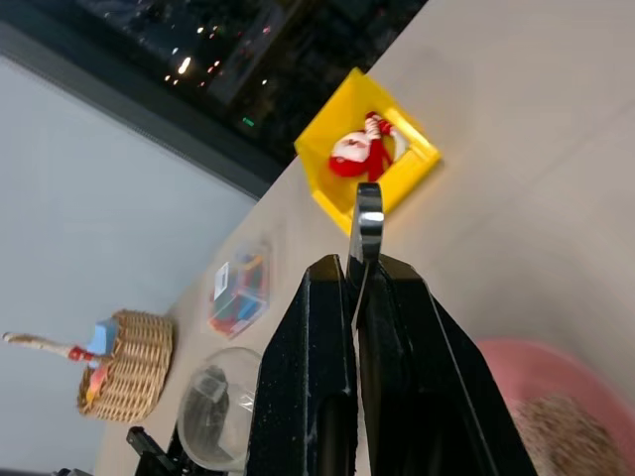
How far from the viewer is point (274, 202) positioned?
663mm

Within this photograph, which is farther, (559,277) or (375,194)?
(559,277)

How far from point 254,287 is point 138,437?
0.840 feet

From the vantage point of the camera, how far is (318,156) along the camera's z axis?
0.493m

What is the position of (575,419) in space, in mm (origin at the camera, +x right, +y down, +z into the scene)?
(138, 96, 205)

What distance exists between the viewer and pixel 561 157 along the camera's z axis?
11.80 inches

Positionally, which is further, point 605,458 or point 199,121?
point 199,121

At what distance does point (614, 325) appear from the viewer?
22.1 centimetres

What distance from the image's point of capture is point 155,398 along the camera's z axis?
66.1cm

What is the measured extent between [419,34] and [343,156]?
0.224 metres

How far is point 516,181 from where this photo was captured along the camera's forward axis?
319mm

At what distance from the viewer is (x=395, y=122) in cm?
38.2

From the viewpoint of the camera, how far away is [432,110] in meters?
0.435

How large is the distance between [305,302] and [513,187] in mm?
299

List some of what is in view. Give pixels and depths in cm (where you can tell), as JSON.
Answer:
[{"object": "bowl", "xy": [536, 388], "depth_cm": 22.3}, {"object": "mug", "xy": [218, 417]}]

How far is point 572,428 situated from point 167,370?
2.027ft

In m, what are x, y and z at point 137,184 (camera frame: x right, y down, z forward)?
(-0.387, -0.115, 0.859)

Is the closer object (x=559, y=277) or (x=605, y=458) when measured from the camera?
(x=605, y=458)
